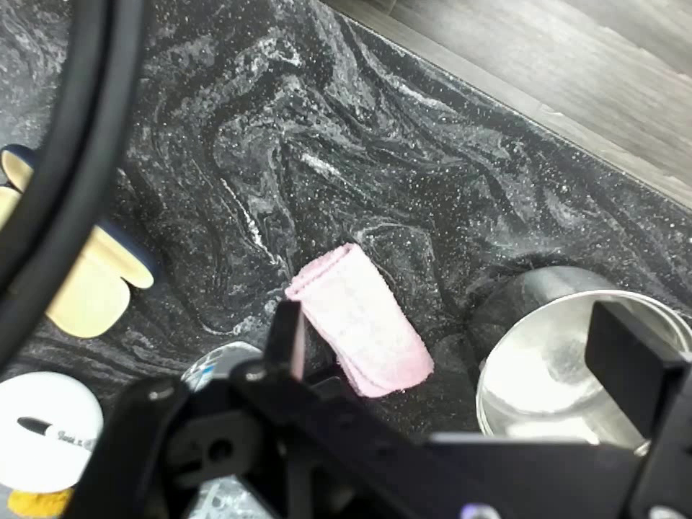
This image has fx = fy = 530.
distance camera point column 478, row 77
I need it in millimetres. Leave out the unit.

1424

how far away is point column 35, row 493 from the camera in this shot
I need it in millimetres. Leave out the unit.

495

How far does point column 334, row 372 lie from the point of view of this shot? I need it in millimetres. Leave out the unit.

501

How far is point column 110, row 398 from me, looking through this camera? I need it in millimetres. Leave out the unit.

524

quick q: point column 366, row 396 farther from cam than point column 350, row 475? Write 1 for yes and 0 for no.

1

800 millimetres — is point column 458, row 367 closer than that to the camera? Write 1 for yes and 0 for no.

1

